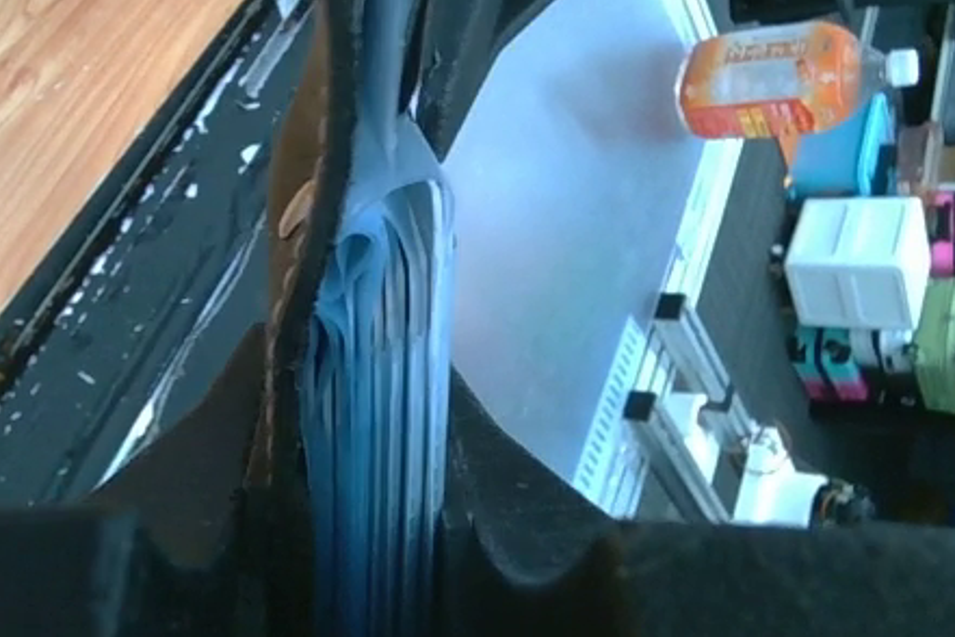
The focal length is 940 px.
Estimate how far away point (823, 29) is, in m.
0.847
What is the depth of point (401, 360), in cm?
8.8
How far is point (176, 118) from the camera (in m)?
0.457
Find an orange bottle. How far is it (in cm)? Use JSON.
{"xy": [776, 83], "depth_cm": 85.9}
